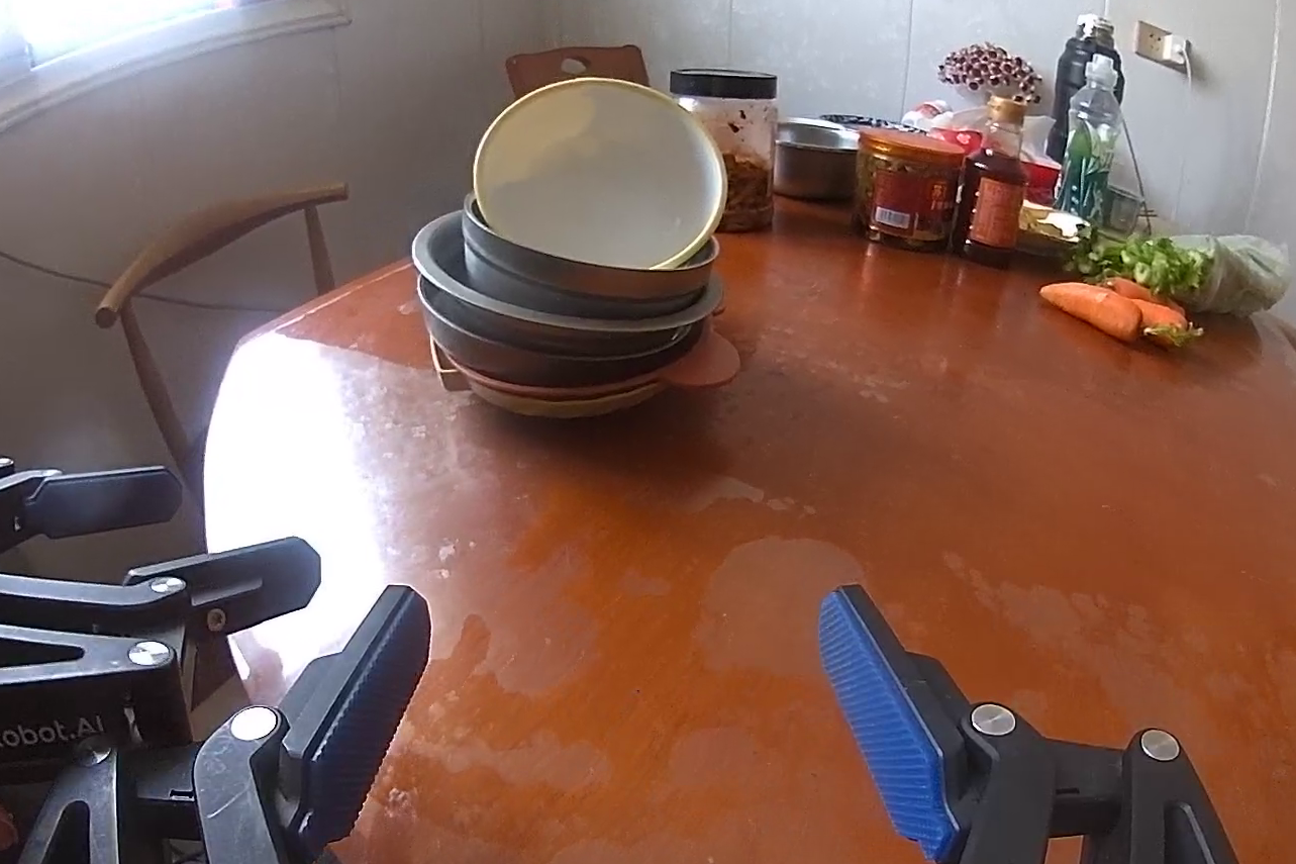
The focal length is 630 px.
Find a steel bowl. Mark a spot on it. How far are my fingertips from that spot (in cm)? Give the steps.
Where the fingertips would meet: at (635, 598), depth: about 12.9 cm
Steel bowl: at (526, 276), depth: about 23.7 cm
Forward = object depth - fingertip depth = 23.7 - 12.9 = 10.8 cm
Right of the fingertips: about -4.1 cm
Down from the fingertips: about -9.5 cm
Straight-line distance = sqrt(forward^2 + right^2 + down^2) = sqrt(10.8^2 + (-4.1)^2 + (-9.5)^2) = 15.0 cm
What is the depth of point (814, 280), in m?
0.427
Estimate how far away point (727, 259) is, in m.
0.461
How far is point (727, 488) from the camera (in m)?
0.250
